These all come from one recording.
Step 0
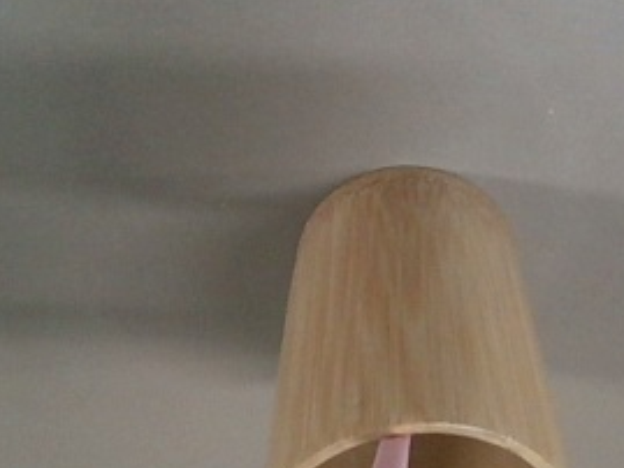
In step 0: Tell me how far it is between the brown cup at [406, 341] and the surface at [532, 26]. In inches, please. I get 4.3 inches.
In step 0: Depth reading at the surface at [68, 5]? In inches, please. Close to 11.0 inches.
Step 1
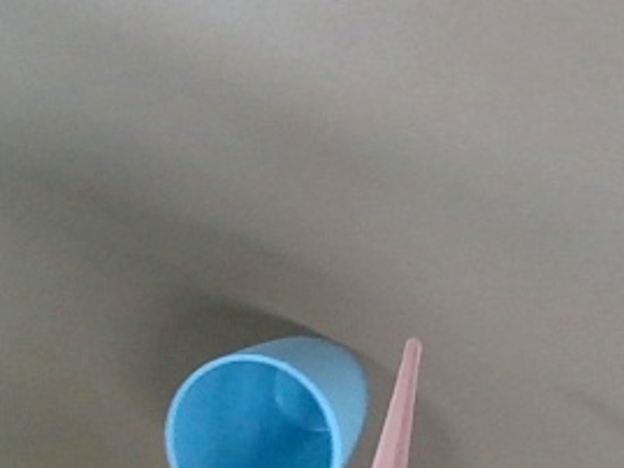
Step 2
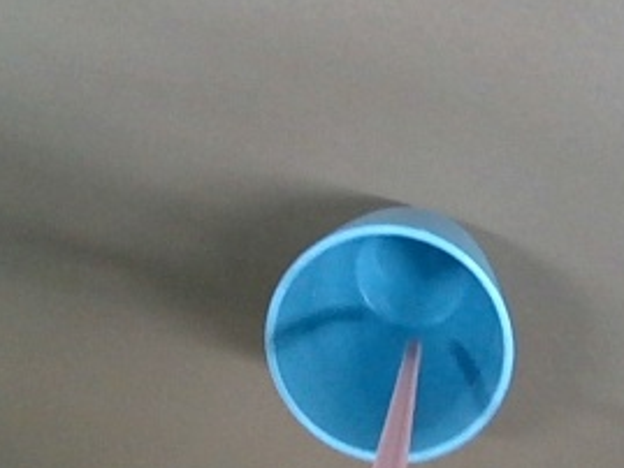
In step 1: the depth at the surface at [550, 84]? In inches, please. Looks like 17.3 inches.
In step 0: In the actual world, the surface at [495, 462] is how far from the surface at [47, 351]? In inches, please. 7.4 inches
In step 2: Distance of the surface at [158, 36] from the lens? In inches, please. Around 14.9 inches.
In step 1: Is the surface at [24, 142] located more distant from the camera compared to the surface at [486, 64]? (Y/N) Y
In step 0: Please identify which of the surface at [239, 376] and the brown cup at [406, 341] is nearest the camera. Closer: the brown cup at [406, 341]
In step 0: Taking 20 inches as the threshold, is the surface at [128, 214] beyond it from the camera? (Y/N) N
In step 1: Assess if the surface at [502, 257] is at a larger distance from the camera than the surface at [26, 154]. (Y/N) N
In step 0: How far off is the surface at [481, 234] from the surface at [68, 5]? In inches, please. Somewhere around 5.6 inches.
